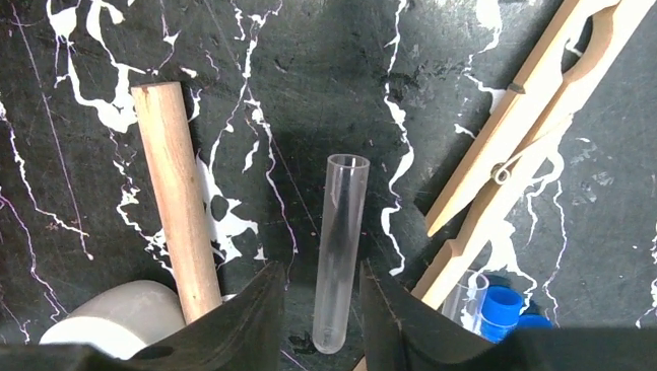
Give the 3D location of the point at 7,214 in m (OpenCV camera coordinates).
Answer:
(-0.121, 0.011, 0.164)

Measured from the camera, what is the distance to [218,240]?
0.523 ft

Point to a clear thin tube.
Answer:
(340, 253)

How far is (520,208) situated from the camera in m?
0.14

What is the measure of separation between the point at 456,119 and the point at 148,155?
0.10 metres

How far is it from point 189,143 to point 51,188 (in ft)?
0.20

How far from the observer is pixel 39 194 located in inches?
6.28

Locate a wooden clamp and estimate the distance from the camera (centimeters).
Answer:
(535, 138), 12.4 centimeters

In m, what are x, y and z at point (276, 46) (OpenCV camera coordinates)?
(-0.015, -0.041, 0.134)

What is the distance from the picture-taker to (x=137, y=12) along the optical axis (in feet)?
0.44

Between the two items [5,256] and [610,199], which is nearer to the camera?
[610,199]

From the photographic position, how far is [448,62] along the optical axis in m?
0.13

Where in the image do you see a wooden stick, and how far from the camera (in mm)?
(177, 198), 140 mm

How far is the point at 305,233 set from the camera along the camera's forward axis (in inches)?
6.11

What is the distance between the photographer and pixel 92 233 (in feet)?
0.54

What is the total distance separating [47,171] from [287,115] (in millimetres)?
90

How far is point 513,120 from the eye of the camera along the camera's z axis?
122mm

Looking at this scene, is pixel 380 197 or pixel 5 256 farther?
pixel 5 256

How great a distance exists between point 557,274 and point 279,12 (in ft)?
0.41
